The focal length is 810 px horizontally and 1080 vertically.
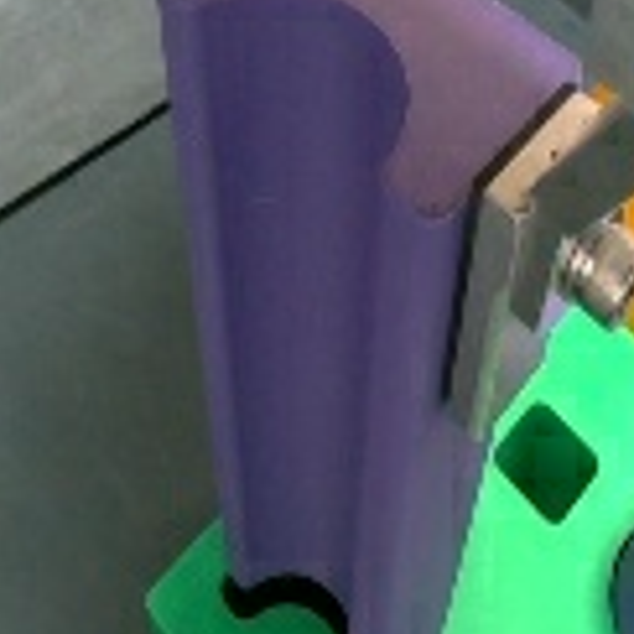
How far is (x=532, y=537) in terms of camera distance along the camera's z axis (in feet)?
0.83

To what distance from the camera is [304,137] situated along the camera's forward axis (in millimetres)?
153

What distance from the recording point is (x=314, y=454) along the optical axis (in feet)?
0.68

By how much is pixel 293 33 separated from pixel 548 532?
0.532 ft

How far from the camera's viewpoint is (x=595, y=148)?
10.2 centimetres

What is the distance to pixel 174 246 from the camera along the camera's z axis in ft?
1.20

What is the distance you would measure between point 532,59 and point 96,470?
9.18 inches

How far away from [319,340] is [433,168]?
7.7 centimetres

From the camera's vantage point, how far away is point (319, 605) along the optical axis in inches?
11.26

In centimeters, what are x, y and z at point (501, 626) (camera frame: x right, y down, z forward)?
(5.5, 6.9, 23.8)

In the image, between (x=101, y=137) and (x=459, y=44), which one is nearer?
(x=459, y=44)

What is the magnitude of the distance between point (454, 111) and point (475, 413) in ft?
0.12

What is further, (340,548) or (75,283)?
(75,283)

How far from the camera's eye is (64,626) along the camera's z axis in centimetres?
28.1

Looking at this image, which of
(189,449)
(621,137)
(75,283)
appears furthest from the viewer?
(75,283)

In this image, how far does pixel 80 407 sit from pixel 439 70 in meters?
0.24

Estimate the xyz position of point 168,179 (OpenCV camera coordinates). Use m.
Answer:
(-0.069, -0.048, 0.384)

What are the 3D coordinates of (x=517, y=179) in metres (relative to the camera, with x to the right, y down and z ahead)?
(0.027, -0.014, 0.109)

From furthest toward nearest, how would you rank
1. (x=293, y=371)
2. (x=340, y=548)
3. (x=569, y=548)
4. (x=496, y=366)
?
1. (x=569, y=548)
2. (x=340, y=548)
3. (x=293, y=371)
4. (x=496, y=366)

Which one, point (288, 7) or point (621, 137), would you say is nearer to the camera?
point (621, 137)

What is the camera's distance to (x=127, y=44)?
15.39 inches

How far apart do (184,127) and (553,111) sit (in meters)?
0.07

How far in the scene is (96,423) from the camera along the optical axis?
32.1 centimetres
